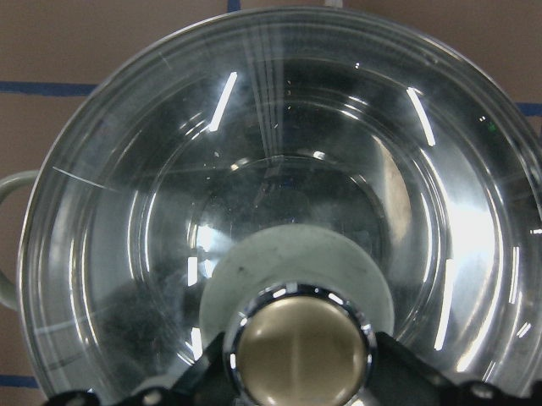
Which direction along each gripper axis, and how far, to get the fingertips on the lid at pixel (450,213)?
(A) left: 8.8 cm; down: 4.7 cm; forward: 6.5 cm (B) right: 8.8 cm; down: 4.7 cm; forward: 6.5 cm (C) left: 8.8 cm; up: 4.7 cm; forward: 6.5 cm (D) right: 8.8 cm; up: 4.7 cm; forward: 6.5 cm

(D) right: 8.8 cm; up: 4.7 cm; forward: 6.5 cm

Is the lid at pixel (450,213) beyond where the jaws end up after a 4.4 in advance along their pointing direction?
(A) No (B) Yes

(A) No

